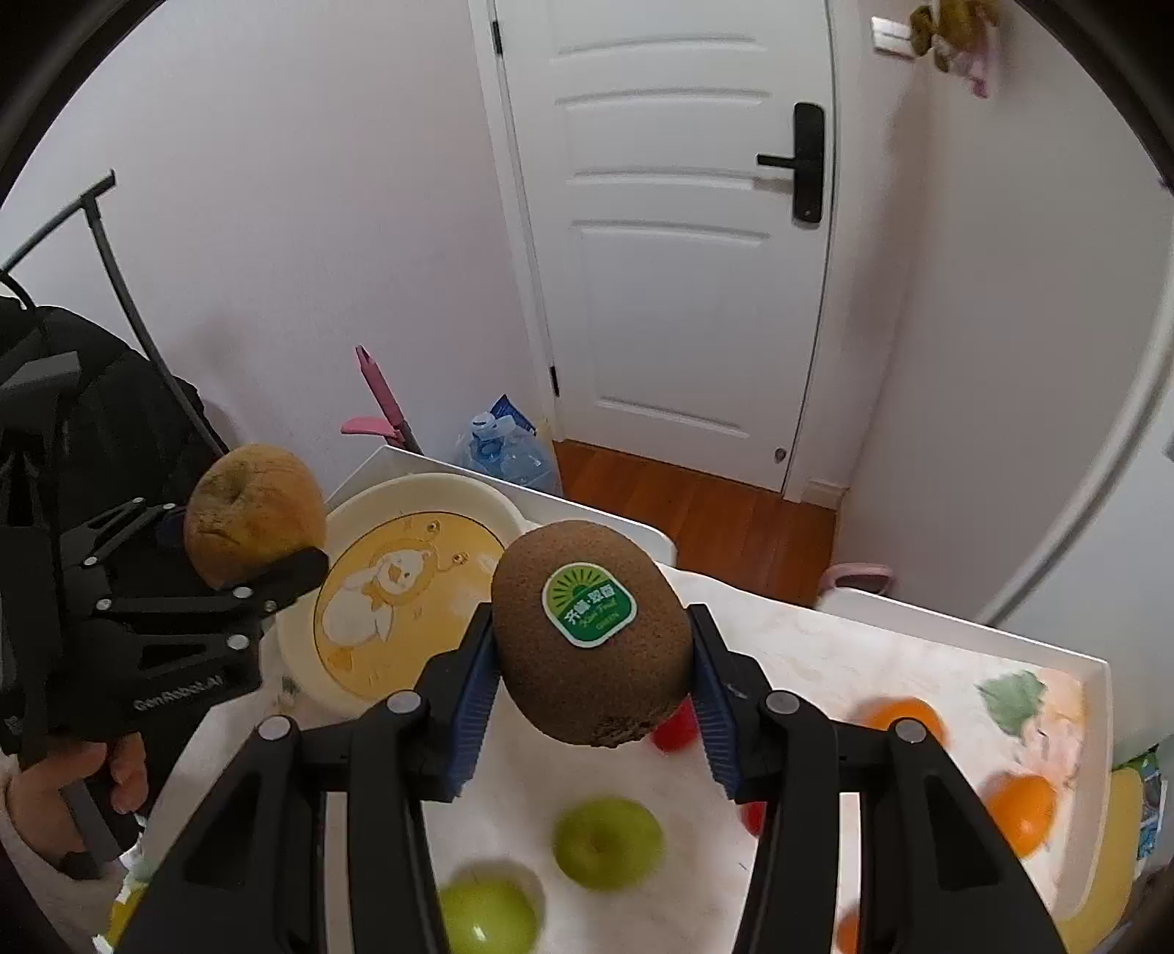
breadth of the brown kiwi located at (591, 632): 4.6 cm.
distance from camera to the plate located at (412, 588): 30.7 cm.
